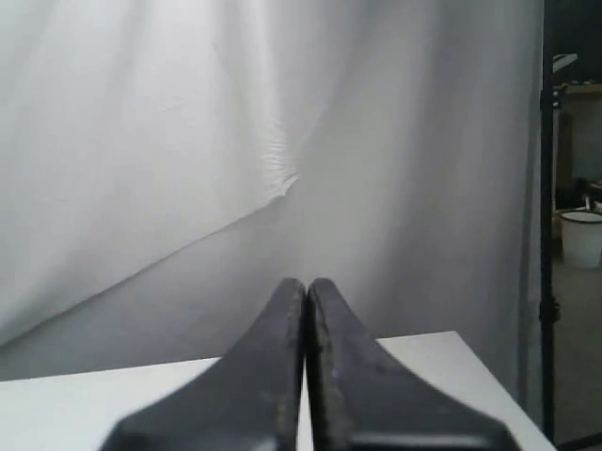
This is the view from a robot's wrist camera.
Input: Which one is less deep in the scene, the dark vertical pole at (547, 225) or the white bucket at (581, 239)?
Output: The dark vertical pole.
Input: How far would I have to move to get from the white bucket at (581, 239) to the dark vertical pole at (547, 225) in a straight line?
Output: 196.5cm.
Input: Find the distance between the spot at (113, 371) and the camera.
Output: 66.7cm.
